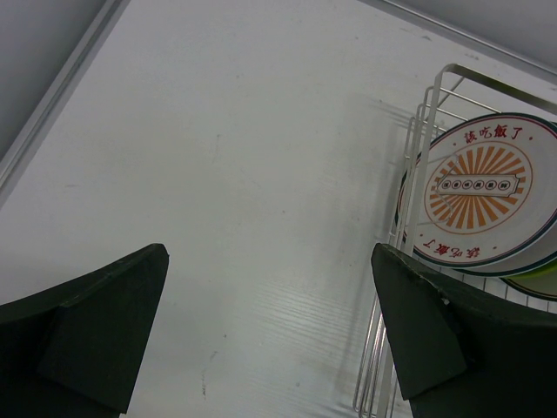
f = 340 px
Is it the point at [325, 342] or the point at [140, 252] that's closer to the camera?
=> point at [140, 252]
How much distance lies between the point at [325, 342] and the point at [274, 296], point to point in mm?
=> 74
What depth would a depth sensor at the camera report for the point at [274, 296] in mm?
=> 374
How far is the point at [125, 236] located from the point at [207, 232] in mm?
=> 87
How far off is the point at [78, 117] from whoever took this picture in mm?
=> 393
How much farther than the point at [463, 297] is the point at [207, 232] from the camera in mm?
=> 296
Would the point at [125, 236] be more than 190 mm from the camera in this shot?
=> yes
